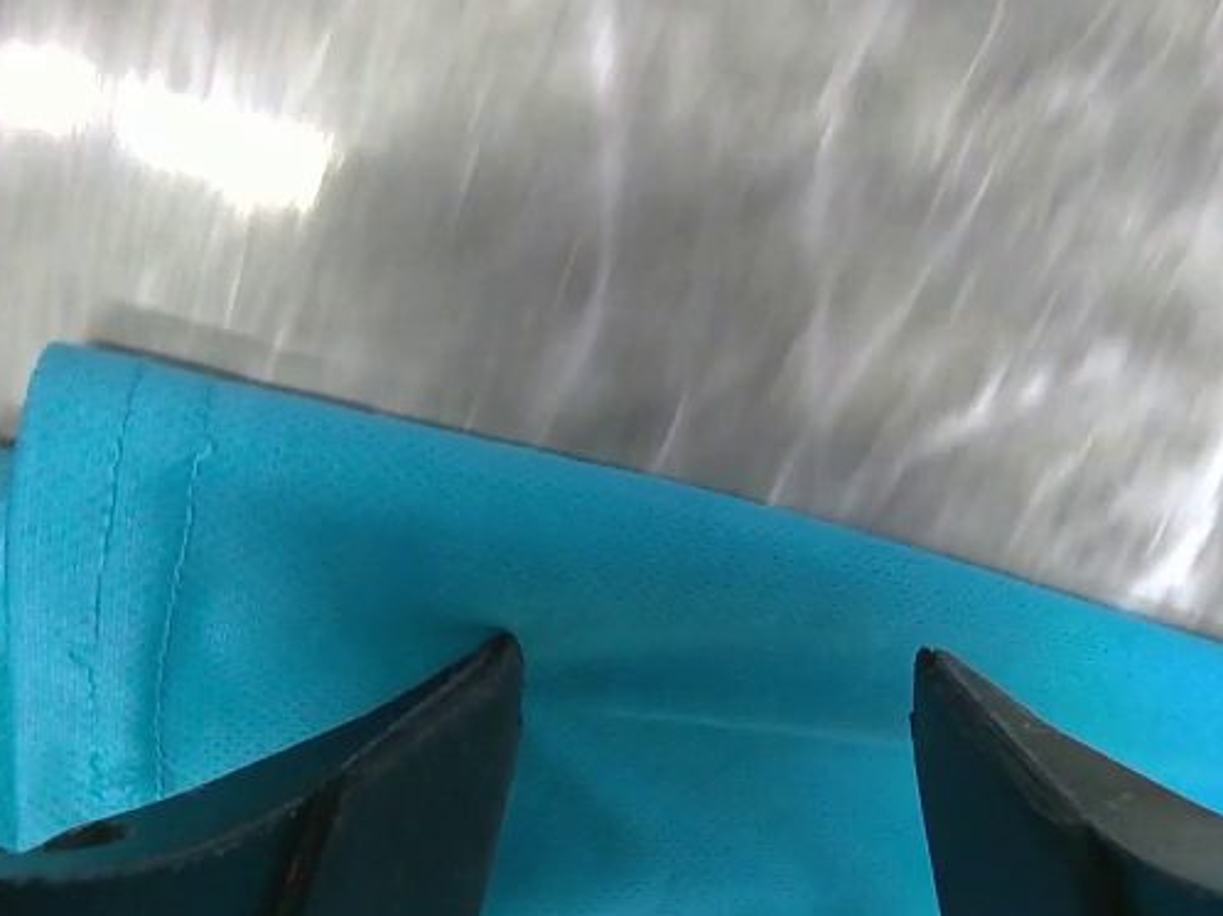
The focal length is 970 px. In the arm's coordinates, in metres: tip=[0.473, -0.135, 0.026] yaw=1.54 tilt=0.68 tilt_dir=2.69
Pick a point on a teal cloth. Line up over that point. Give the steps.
Teal cloth: at (244, 563)
Spot straight below the gripper: (701, 651)
Error right in the picture ≈ -0.065 m
Error up in the picture ≈ 0.019 m
Picture right, in the arm's axes = (cos(yaw), sin(yaw)) = (cos(1.54), sin(1.54)) = (0.031, 1.000)
Picture up, in the arm's axes = (-sin(yaw), cos(yaw)) = (-1.000, 0.031)
Move = error right · picture right + error up · picture up = -0.065 · (0.031, 1.000) + 0.019 · (-1.000, 0.031) = (-0.021, -0.064) m
Target = tip + move = (0.473, -0.135) + (-0.021, -0.064) = (0.452, -0.199) m
Length of the move = √((-0.021)² + (-0.064)²) = 0.067 m
Lined up before moving (within 0.02 m)? 0.067 ≥ 0.02, so no
